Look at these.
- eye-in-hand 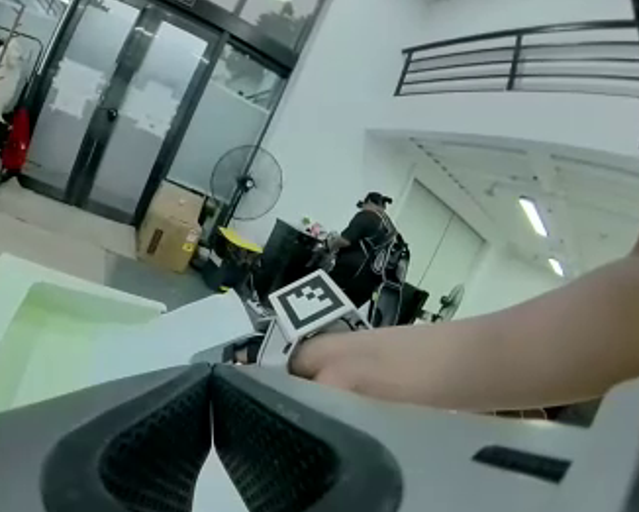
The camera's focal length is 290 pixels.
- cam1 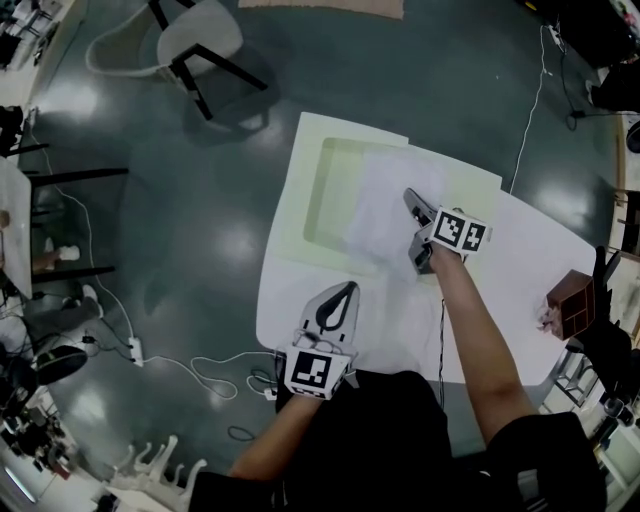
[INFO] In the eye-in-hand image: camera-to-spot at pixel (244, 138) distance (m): 3.25
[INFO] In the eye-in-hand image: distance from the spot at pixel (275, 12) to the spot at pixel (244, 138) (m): 1.63
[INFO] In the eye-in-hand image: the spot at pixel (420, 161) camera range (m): 4.54
